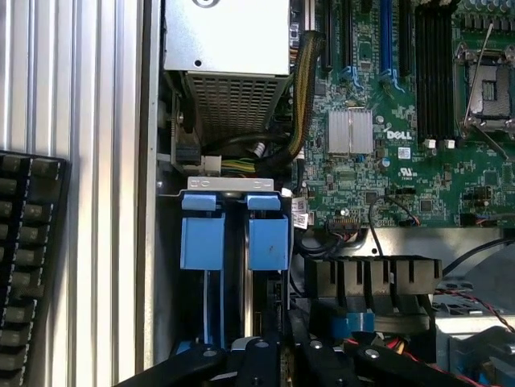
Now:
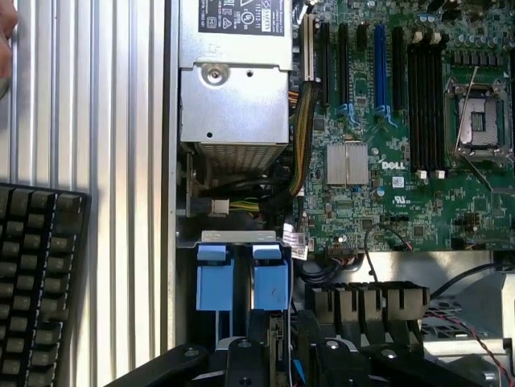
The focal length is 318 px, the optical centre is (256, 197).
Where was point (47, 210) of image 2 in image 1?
[21, 174]
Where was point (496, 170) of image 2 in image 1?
[508, 142]
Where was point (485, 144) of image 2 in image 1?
[497, 115]
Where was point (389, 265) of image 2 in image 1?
[393, 242]
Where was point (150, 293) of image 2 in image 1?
[136, 271]
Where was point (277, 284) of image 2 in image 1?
[275, 240]
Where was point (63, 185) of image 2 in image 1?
[40, 151]
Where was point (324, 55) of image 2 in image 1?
[326, 15]
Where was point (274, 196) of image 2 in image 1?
[272, 156]
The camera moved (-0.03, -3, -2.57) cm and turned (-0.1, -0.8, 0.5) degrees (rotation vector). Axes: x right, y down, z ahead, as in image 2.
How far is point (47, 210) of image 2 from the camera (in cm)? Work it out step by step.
In image 1: (21, 174)
Lens distortion: small
Corrected for the turn = (21, 174) rotated by (0.1, 0.8, -0.5) degrees = (28, 176)
Parallax in y = 176 - 210 = -34 px
Pixels from centre = 176 - 197 = -21 px
Depth = (focal length * move down - pixels from centre * move ahead) / parallax = (318 * (-3) - (-21) * (-2.57)) / (-34) = (-954 - 53.97) / (-34) = -1007.97 / (-34) = 29.6 cm
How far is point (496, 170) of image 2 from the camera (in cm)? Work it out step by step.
In image 1: (508, 142)
Lens distortion: small
Corrected for the turn = (508, 142) rotated by (0.1, 0.8, -0.5) degrees = (515, 139)
Parallax in y = 139 - 170 = -31 px
Pixels from centre = 139 - 197 = -58 px
Depth = (focal length * move down - pixels from centre * move ahead) / parallax = (318 * (-3) - (-58) * (-2.57)) / (-31) = (-954 - 149.06) / (-31) = -1103.06 / (-31) = 35.6 cm
